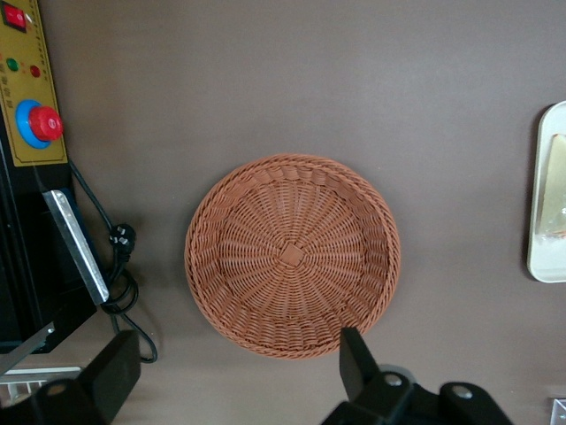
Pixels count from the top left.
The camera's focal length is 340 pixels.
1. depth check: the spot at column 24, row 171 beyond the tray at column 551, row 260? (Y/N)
N
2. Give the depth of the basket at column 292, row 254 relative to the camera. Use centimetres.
51 centimetres
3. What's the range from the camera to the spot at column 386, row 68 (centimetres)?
47 centimetres
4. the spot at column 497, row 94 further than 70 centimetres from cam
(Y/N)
N
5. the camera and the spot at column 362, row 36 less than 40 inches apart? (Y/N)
Y
